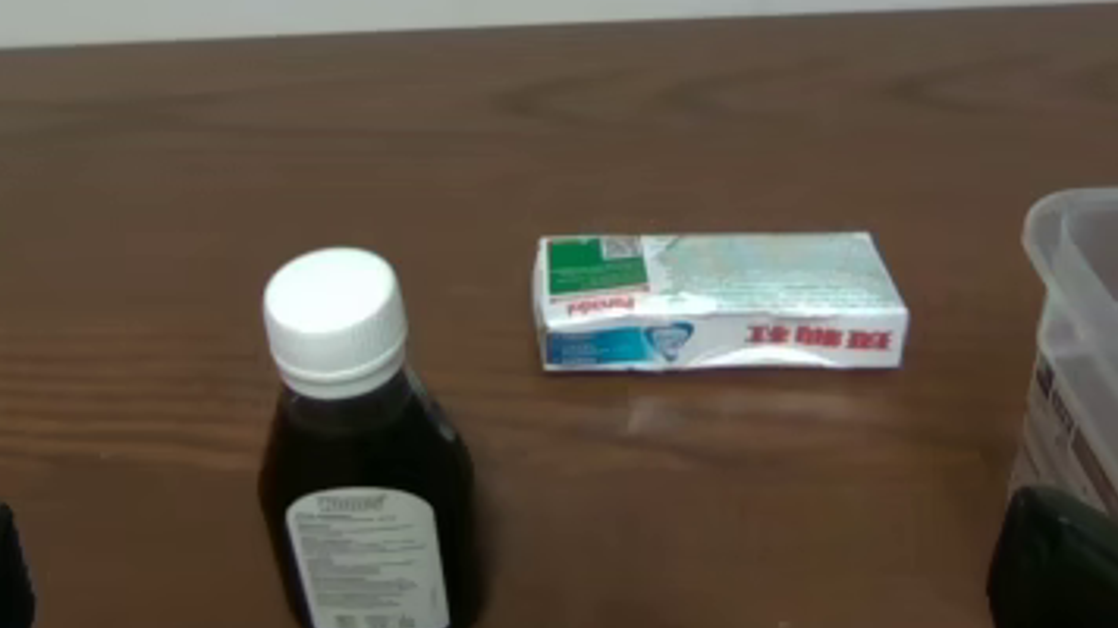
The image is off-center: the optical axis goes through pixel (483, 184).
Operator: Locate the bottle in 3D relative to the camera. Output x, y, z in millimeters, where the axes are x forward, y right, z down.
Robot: [234, -27, 71]
